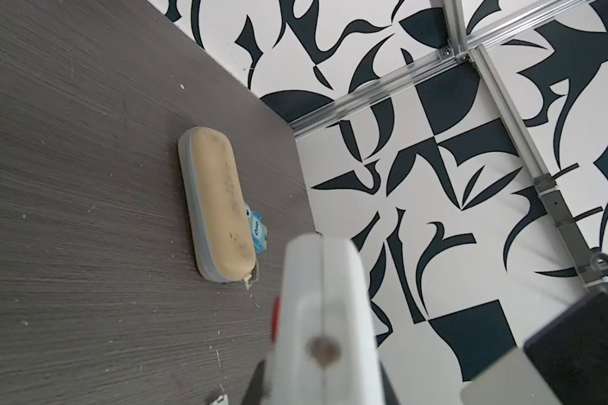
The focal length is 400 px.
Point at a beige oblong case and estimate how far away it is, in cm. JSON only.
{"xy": [220, 225], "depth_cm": 44.7}
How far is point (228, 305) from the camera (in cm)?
47.5
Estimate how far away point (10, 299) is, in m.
0.26
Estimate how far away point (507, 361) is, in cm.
10.2
